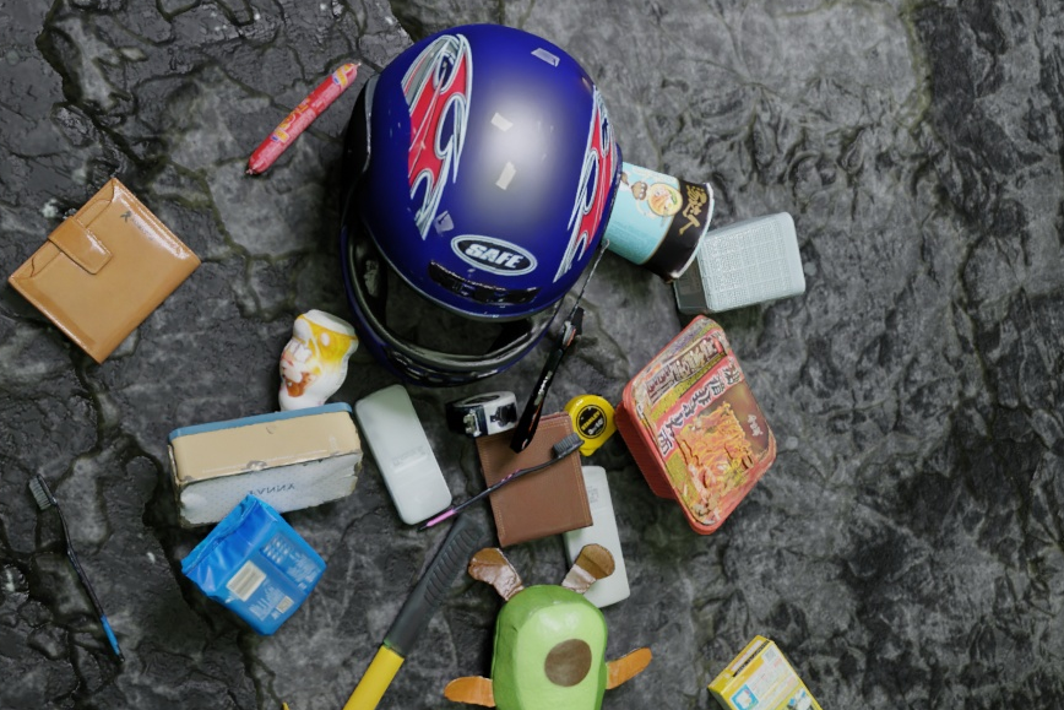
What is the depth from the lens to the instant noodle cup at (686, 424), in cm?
117.4
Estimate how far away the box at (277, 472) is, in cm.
102.2
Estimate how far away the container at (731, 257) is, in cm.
119.3
